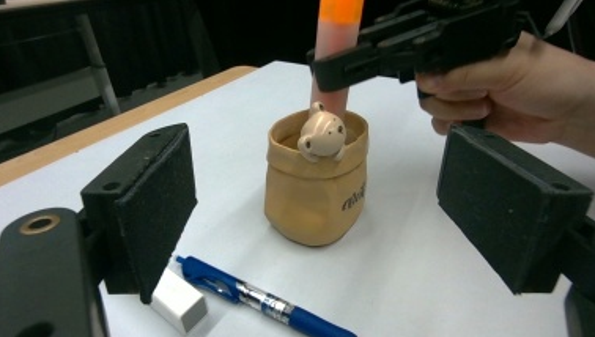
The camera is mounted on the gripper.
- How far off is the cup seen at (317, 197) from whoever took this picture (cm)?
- 23.2 centimeters.
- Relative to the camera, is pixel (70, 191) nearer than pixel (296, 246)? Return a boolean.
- False
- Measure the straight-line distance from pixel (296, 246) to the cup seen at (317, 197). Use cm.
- 4.8 centimeters.
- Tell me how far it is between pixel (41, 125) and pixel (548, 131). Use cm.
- 223.1 centimeters.
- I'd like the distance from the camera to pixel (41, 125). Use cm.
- 181.8 centimeters.
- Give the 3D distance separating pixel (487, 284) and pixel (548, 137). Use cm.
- 12.1 centimeters.
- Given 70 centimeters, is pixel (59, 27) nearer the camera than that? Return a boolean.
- False
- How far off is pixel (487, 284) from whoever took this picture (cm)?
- 22.4 centimeters.
